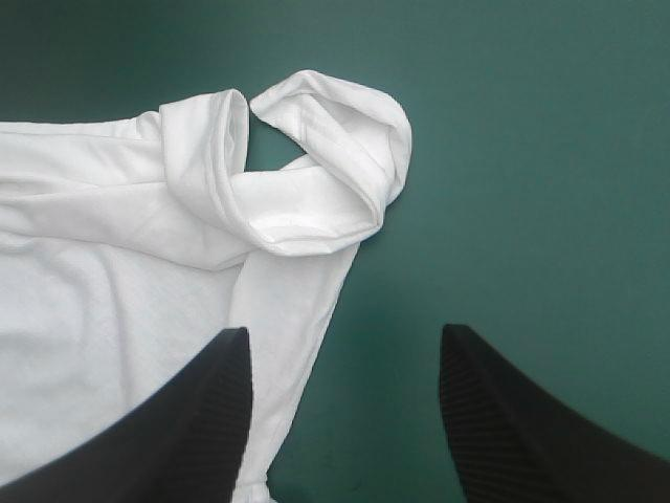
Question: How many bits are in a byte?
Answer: Eight bits

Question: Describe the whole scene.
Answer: A crumpled white piece of fabric lies on a plain dark green surface, with part of it twisted and folded over itself. Two black gripper fingers reach in from the bottom of the view. The right side of the surface is empty.

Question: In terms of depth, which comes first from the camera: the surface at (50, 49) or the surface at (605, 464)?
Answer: The surface at (605, 464) is closer to the camera.

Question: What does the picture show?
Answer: It shows white fabric bunched up on a dark green surface, with two black gripper fingers in the foreground.

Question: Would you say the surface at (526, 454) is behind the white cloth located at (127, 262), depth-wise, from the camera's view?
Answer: No.

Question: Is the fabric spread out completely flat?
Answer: No, it is folded and twisted in places.

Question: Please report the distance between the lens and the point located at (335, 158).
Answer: That's 34.0 cm.

